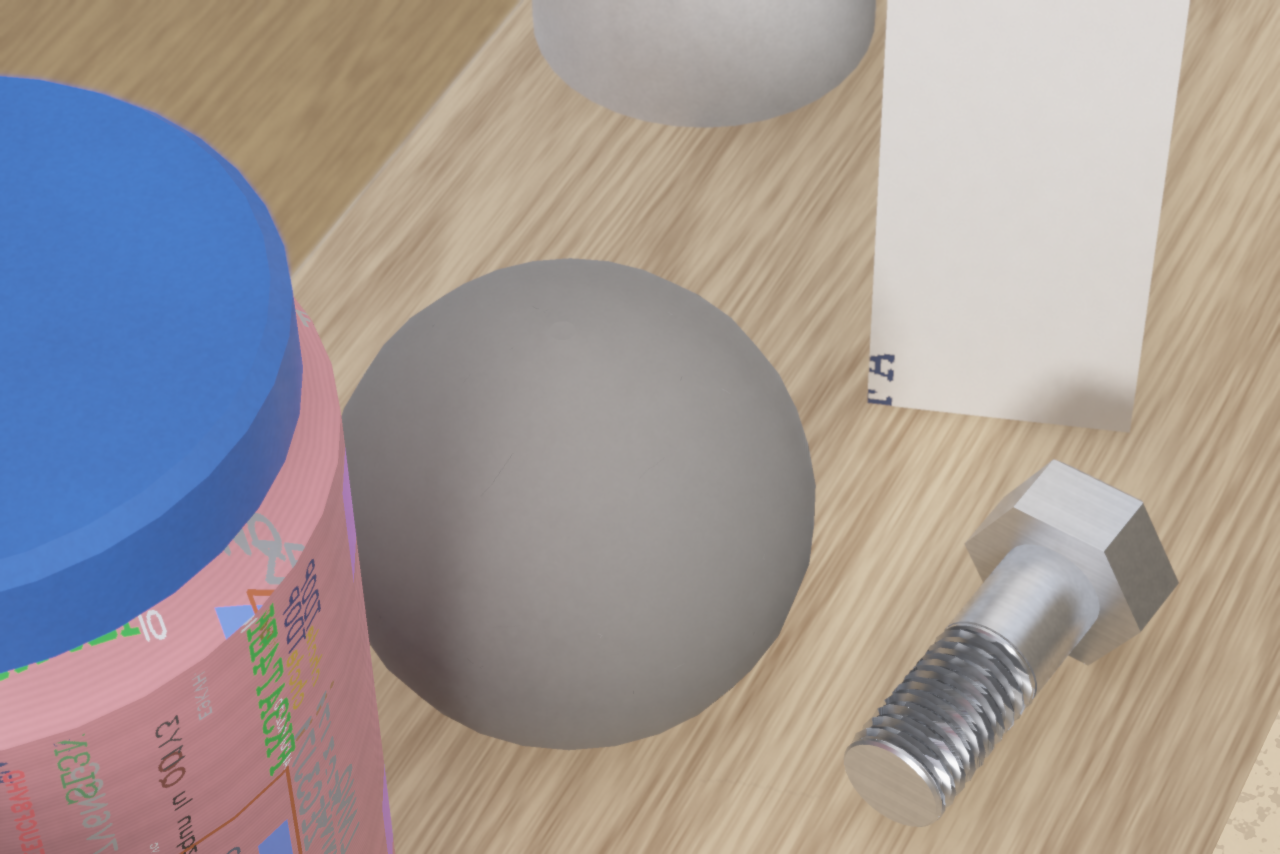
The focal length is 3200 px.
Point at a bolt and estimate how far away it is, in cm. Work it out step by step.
Location: (1013, 635)
Edge pixels: (847, 772), (1141, 500)
Size in pixels = sqrt((1141 - 847)^2 + (772 - 500)^2) = 401 px
Physical size: about 5.7 cm
Distance from the camera = focal length * physical size / size in pixels = 3200 * 5.7 / 401 = 45.5 cm
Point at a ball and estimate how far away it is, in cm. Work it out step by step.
Location: (575, 503)
Edge pixels: (554, 259), (614, 745)
Size in pixels = sqrt((614 - 554)^2 + (745 - 259)^2) = 490 px
Physical size: about 6.5 cm
Distance from the camera = focal length * physical size / size in pixels = 3200 * 6.5 / 490 = 42.4 cm
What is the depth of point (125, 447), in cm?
30.0
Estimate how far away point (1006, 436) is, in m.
0.489
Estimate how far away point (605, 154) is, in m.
0.535
